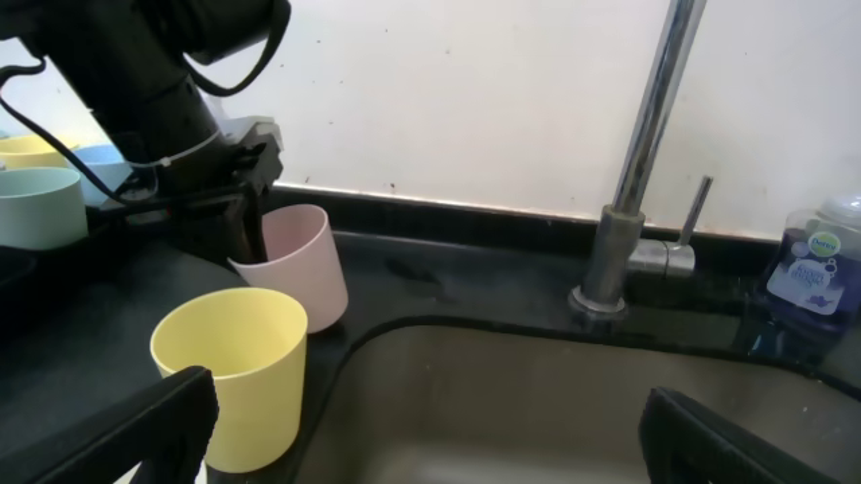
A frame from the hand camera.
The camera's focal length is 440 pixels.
Checking: how far is the tap at x=655, y=256 from my camera right now (cm)? Reply in plain English. -> Maybe 40.4 cm.
How far must I push the gripper forward so the fingertips line up with the yellow cup at x=234, y=331 (cm)? Reply in plain English. -> It's 11.7 cm.
How far are the gripper fingertips from the pink cup at x=300, y=273 (cm)? Reply in plain English. -> Roughly 21.8 cm.
I need to center on the tap at x=655, y=256. Shift left or right? Reply in plain English. -> right
